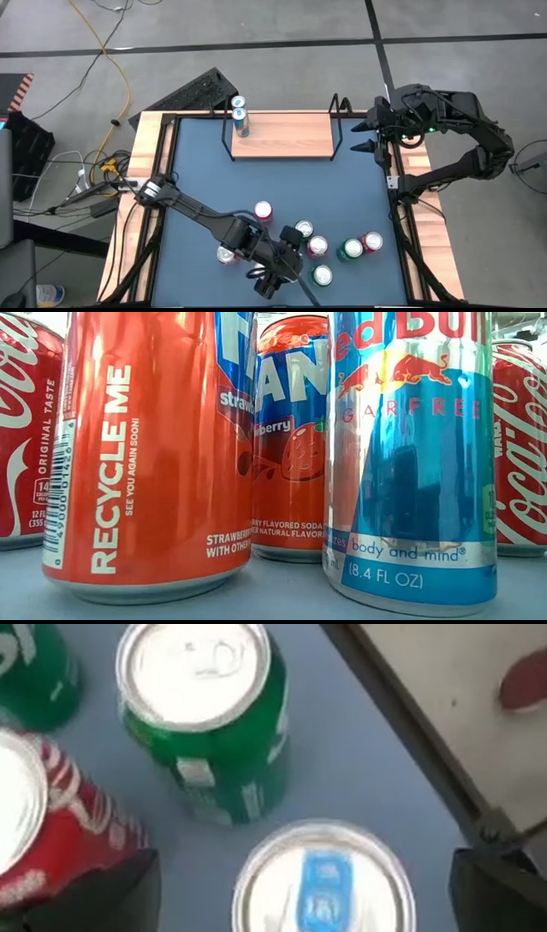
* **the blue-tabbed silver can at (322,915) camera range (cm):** 16.0
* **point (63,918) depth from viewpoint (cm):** 7.4
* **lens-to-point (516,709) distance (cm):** 112.7
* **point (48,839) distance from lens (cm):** 19.1
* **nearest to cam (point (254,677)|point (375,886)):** point (375,886)
